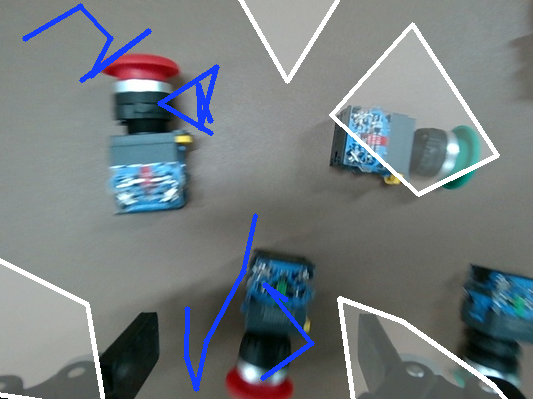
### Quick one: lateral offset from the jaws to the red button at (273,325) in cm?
right: 0.7 centimeters

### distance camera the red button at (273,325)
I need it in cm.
18.9 centimeters

